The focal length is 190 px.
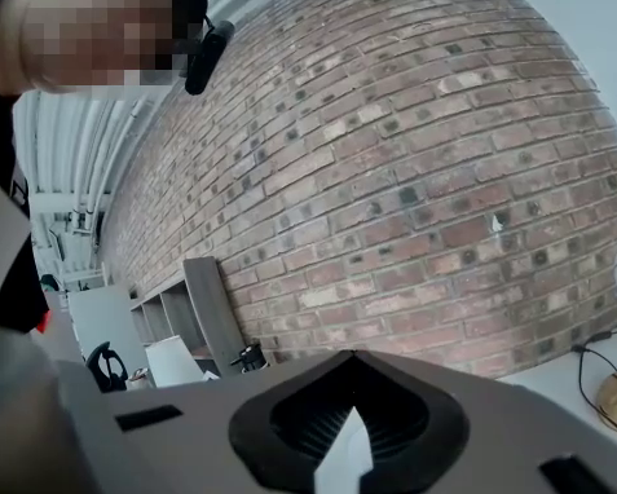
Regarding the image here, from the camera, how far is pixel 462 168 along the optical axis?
334 mm

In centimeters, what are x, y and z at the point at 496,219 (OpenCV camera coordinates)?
(39.8, -6.8, 30.3)

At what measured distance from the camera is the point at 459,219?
0.345 m

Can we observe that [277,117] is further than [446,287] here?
Yes

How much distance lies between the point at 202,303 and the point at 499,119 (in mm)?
983

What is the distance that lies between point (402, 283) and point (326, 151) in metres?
0.391

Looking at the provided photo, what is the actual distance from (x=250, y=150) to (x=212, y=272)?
1.438 feet

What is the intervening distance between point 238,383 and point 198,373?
2.040 feet

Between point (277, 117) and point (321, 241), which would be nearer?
point (321, 241)

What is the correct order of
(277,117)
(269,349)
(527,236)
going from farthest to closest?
(269,349) → (277,117) → (527,236)

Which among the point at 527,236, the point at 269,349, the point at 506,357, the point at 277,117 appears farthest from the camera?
the point at 269,349

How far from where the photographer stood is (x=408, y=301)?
0.414 m

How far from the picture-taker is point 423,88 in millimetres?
356

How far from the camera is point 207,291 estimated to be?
659mm

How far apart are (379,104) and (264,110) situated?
384mm

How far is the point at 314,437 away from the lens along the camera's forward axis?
0.069m

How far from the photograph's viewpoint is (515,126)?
0.254 m

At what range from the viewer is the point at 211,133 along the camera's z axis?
74.8 cm

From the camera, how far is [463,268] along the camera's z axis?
34.6 centimetres

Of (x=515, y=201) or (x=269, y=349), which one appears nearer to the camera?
(x=515, y=201)

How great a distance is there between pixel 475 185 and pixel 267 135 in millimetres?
605

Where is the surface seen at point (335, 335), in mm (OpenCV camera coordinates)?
(70, 250, 519)

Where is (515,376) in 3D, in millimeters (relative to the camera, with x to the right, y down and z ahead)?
(497, 331, 257)
